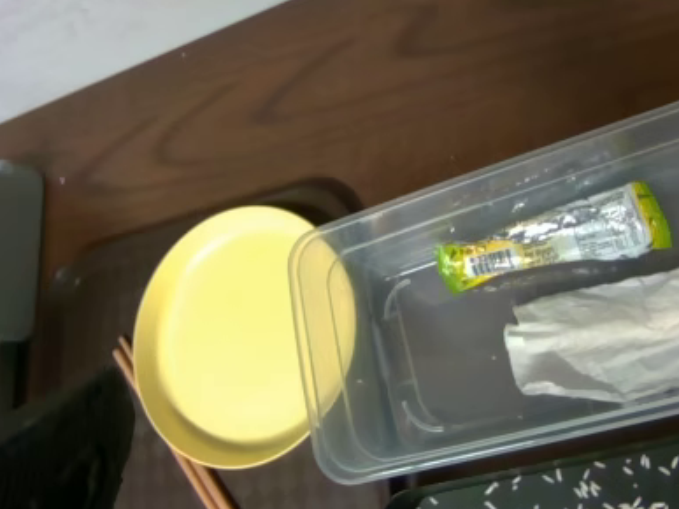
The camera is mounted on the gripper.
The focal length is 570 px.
jaw tip to the snack wrapper at (555, 237) distance	25.8 cm
